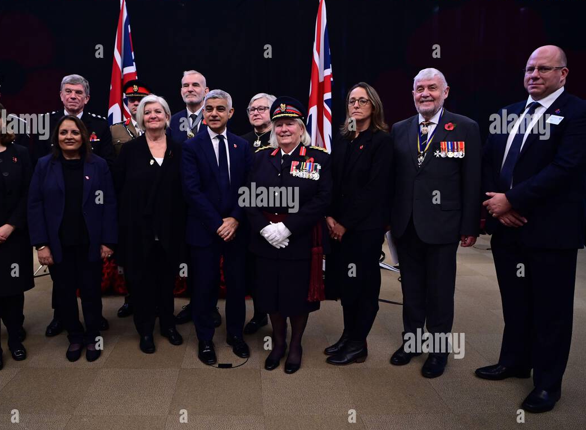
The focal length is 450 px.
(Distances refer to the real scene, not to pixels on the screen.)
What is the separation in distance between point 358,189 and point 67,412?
194 cm

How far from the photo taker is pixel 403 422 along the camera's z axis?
2173mm

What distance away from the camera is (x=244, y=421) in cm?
212

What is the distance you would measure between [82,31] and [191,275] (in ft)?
17.9

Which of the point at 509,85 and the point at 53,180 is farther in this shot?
the point at 509,85

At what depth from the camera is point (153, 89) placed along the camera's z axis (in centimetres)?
690

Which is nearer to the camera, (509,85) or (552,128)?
(552,128)

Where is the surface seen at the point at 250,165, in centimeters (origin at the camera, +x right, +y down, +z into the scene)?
(-27, -31, 282)

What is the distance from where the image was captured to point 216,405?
2.25 metres

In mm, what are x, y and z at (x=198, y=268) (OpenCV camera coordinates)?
(-603, 340, 2808)

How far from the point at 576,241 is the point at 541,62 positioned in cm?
89

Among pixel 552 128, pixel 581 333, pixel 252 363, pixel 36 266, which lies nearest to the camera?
pixel 552 128

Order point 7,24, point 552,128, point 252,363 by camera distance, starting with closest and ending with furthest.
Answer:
point 552,128, point 252,363, point 7,24

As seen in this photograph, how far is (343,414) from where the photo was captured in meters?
2.22

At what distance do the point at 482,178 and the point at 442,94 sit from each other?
532 mm

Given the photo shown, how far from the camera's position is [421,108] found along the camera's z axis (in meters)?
2.67

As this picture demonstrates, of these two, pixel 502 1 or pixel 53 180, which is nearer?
pixel 53 180

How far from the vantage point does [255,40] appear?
270 inches

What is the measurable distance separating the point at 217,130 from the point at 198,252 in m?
0.77

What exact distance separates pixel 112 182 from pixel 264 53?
4.72 metres

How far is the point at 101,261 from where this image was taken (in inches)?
111

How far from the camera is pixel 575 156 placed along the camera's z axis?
7.13 ft

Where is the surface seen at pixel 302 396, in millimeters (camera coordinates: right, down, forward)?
(49, 969, 2388)
